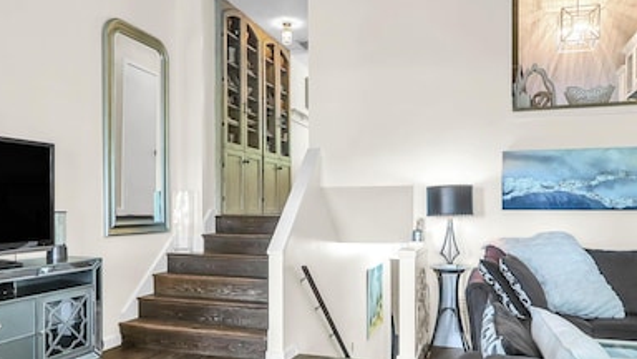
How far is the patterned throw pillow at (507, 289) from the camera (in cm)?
277.9
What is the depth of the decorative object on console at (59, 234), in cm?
345.1
